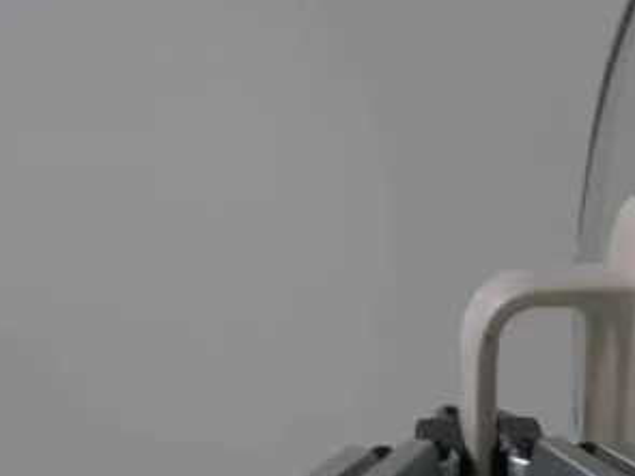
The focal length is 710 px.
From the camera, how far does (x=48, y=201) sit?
2.081ft

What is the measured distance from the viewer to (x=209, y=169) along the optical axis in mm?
594

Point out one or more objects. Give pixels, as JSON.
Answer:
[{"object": "cream plastic handle", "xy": [483, 354]}]

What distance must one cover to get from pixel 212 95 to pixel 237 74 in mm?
27

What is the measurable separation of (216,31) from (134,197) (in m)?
0.150

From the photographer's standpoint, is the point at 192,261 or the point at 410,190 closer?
the point at 410,190

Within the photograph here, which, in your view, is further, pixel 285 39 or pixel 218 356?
pixel 218 356

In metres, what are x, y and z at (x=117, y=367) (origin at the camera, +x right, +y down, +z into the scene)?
(-0.168, 0.112, 0.640)

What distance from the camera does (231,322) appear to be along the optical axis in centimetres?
60.9

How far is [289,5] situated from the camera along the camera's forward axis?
55.9cm

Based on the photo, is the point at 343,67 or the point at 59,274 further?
the point at 59,274

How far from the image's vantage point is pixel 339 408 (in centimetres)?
59.7

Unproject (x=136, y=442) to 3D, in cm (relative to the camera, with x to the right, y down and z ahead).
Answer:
(-15.5, 18.0, 64.9)

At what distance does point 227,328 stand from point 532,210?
0.271 m

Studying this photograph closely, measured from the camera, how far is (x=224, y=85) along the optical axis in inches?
22.88

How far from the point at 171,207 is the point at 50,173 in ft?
0.349

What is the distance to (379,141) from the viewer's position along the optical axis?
557 mm

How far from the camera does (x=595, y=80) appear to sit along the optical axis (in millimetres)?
513
